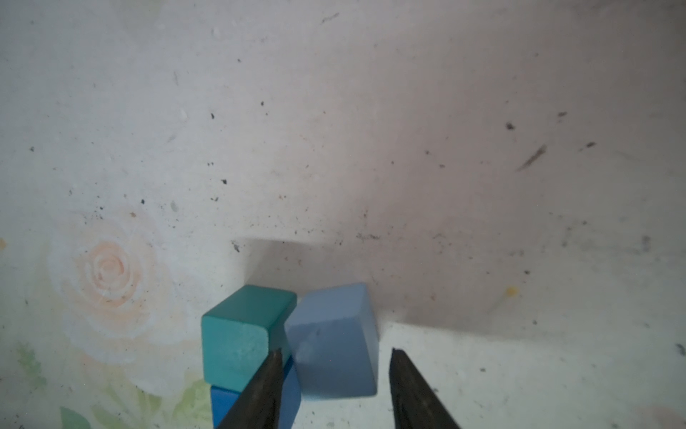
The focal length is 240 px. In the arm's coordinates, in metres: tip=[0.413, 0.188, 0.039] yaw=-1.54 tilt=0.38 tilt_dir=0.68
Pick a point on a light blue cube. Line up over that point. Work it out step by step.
Light blue cube: at (334, 341)
Going straight down, the gripper lands at: (334, 363)
Offset right in the image ≈ 0.001 m
Offset up in the image ≈ 0.012 m
Image right, in the arm's axes = (cos(yaw), sin(yaw)) = (cos(-1.54), sin(-1.54)) = (0.031, -1.000)
Image up, in the arm's axes = (-sin(yaw), cos(yaw)) = (1.000, 0.031)
Move = offset right × image right + offset up × image up = 0.001 × (0.031, -1.000) + 0.012 × (1.000, 0.031) = (0.012, -0.001) m
Target = tip + move = (0.413, 0.188) + (0.012, -0.001) = (0.425, 0.187) m
Distance to move = √(0.012² + (-0.001)²) = 0.012 m
Lined up already (within 0.02 m)? 0.012 < 0.02, so yes
